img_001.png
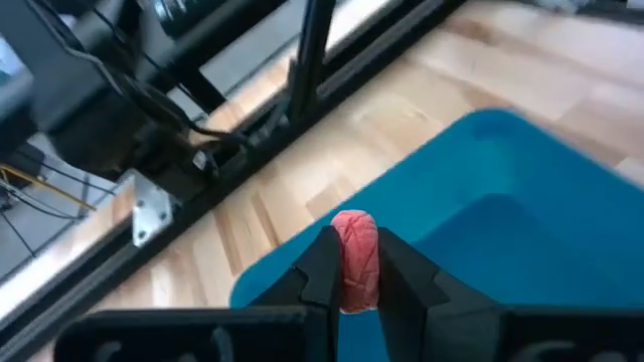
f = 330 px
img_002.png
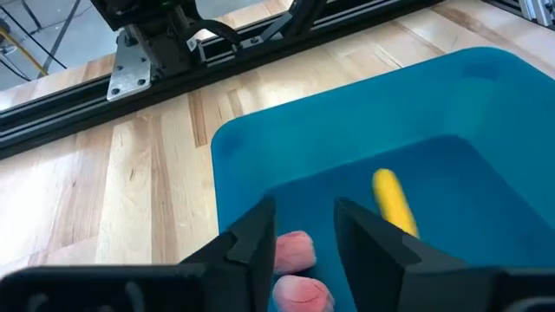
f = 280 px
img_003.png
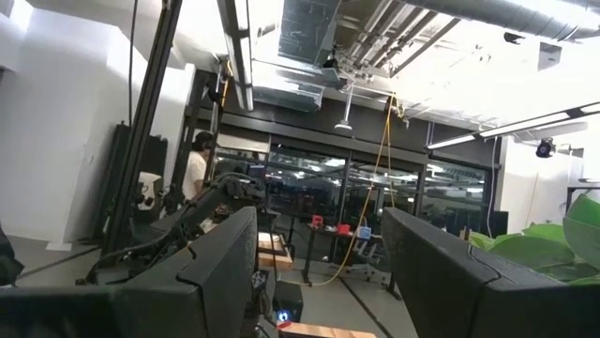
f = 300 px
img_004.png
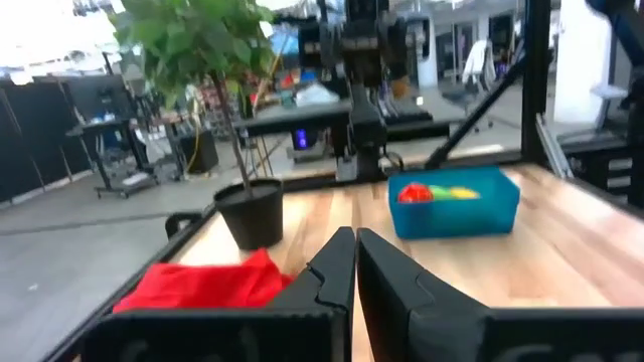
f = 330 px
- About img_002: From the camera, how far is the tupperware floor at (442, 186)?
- Somewhere near 7.6 inches.
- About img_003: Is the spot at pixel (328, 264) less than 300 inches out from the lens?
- Yep.
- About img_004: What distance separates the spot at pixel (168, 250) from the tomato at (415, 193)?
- Best guess: 17.9 inches.
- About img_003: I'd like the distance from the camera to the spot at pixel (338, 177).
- Roughly 193.7 inches.
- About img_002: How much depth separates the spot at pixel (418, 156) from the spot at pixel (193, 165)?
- Around 1.7 inches deeper.
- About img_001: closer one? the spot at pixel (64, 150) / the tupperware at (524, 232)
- The tupperware at (524, 232) is nearer.
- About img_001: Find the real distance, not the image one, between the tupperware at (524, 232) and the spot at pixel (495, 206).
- They're about 0.9 inches apart.
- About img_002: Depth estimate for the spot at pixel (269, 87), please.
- Roughly 12.1 inches.
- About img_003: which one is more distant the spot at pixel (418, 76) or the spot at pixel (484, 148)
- The spot at pixel (484, 148).
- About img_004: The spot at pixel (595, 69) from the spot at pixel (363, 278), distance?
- approx 159.4 inches
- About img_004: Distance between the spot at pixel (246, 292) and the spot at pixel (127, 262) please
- That's roughly 101.6 inches.
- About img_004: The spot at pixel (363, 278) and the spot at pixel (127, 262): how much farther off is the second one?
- Just about 94.4 inches.
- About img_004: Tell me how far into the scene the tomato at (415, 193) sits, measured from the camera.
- 21.2 inches or so.
